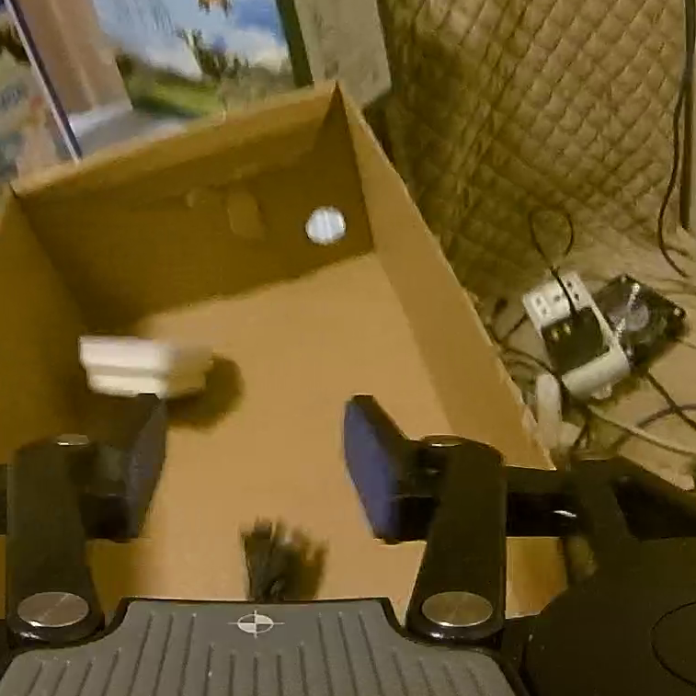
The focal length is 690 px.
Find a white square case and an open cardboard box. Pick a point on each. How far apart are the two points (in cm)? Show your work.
White square case: pixel (144, 367), depth ≈ 36.3 cm
Open cardboard box: pixel (429, 255), depth ≈ 27.4 cm
Gap in the image plane ≈ 14.4 cm
Depth gap = 36.3 − 27.4 = 8.9 cm
Total distance = √(gap in the image plane² + depth gap²) = √(14.4² + 8.9²) = 16.9 cm
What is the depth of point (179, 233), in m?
0.43
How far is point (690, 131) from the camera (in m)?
0.75
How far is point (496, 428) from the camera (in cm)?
23.2
